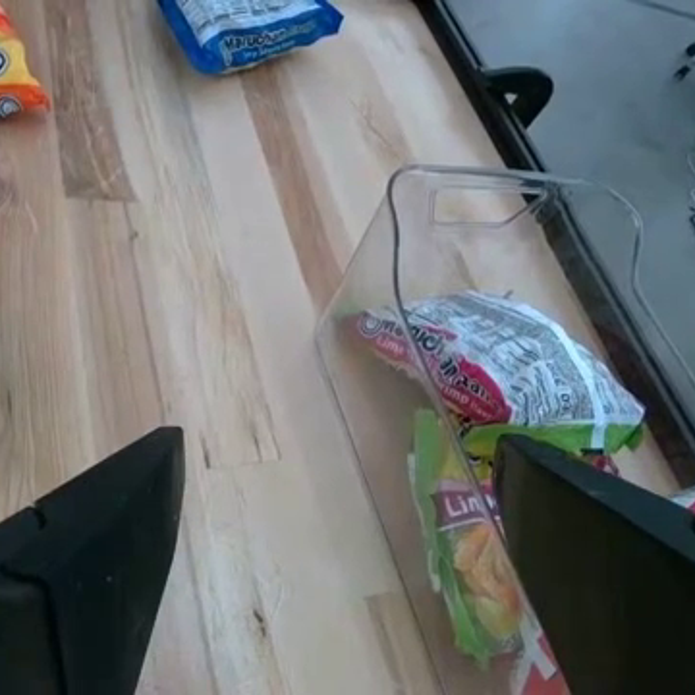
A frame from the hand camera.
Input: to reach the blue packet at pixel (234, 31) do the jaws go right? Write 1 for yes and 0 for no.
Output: 0
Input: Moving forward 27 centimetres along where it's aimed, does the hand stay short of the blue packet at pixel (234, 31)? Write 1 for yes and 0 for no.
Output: 1
